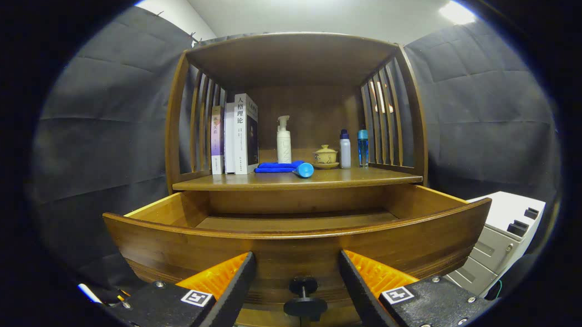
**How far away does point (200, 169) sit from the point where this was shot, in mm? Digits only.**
459

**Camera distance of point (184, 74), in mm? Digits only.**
334

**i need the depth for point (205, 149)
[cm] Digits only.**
49.7

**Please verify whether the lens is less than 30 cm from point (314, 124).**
No.

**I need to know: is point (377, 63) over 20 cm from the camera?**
Yes.

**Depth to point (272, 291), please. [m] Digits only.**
0.138

